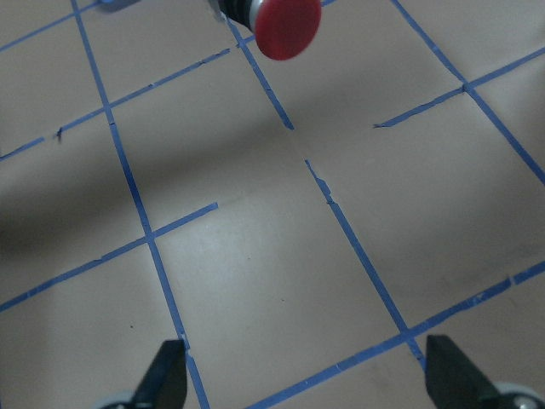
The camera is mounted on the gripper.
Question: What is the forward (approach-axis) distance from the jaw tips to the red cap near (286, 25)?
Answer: It's 10.5 centimetres.

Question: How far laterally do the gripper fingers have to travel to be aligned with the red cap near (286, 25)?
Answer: Maybe 0.5 centimetres to the left.

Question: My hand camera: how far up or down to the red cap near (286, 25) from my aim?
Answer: Go 16.1 centimetres up.

